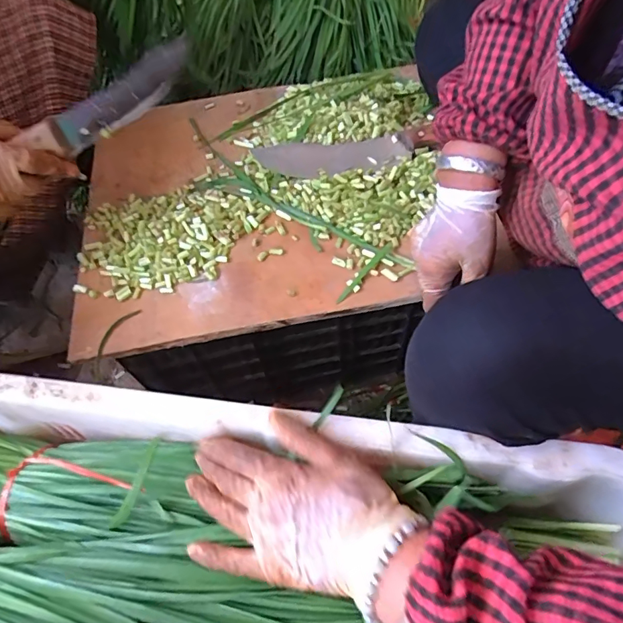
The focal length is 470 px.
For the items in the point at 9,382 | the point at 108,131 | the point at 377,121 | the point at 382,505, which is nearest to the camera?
the point at 382,505

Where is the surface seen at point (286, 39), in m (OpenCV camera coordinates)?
(-0.049, -0.534, 0.915)

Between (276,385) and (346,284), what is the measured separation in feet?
0.853

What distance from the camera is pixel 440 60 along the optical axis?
68.0cm

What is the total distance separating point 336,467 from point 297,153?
422mm

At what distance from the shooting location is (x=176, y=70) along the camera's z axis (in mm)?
503

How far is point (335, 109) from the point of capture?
64.1 centimetres

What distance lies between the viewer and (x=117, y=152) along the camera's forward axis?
64.5 centimetres

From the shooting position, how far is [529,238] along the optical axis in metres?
0.406

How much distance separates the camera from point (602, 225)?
265 mm

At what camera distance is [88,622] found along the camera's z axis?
329 mm

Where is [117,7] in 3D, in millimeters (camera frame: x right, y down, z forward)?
(-290, -454, 696)

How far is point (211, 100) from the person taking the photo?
0.716 metres

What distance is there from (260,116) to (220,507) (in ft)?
1.781

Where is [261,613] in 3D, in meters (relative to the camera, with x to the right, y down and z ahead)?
(-0.034, 0.207, 0.324)

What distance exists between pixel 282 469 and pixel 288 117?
50.8 cm

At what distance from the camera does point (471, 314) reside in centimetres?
33.1

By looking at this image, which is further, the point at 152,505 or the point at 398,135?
the point at 398,135

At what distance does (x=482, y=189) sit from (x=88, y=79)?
0.616m

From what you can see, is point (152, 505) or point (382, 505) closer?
point (382, 505)

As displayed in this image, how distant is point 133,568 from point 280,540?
123mm

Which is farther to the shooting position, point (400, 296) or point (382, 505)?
point (400, 296)

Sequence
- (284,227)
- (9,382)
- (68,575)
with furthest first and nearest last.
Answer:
(284,227) → (9,382) → (68,575)
